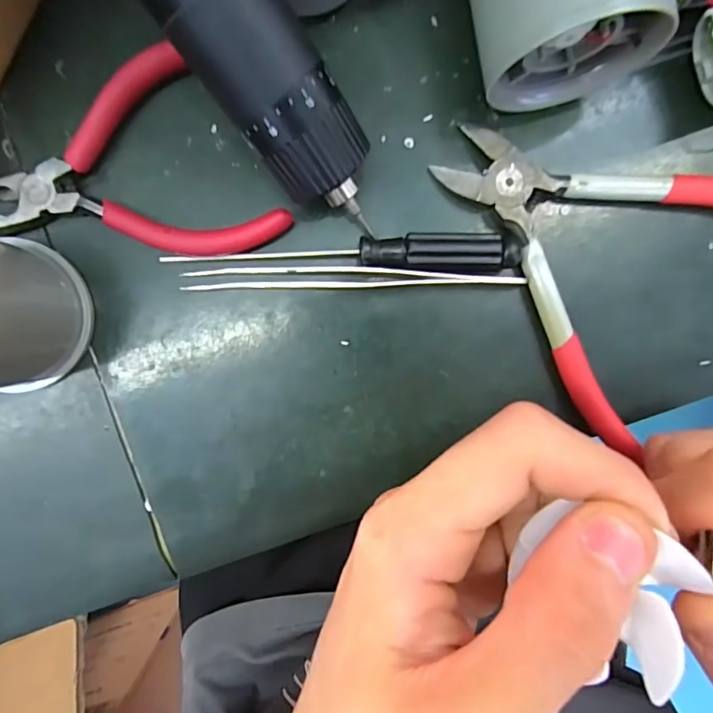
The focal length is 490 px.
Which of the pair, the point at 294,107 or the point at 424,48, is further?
the point at 424,48

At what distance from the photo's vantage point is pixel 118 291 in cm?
19.0

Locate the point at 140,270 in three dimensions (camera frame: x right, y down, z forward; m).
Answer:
(-0.083, -0.033, 0.189)

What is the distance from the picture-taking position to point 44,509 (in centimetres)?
19.6

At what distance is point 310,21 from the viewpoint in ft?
0.613

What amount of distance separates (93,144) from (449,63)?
137 millimetres

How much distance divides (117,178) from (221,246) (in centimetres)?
5.0

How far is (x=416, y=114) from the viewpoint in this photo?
0.192 m

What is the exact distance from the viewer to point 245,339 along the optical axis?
195 millimetres

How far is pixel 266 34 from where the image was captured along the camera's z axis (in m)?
0.141

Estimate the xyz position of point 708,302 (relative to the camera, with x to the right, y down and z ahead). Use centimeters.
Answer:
(14.4, -2.2, 20.2)

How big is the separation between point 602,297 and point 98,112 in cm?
20.3

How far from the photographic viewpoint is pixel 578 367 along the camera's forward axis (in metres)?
0.190

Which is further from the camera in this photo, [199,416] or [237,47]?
[199,416]

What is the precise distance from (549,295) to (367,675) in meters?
0.143

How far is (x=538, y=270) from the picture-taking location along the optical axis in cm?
18.9

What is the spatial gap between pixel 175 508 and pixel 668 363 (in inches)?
8.09

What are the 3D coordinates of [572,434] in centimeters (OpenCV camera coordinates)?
(4.9, 1.8, 11.1)

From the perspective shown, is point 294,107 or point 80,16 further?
point 80,16

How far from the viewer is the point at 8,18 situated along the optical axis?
0.557 feet

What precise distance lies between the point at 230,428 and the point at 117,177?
4.17 inches
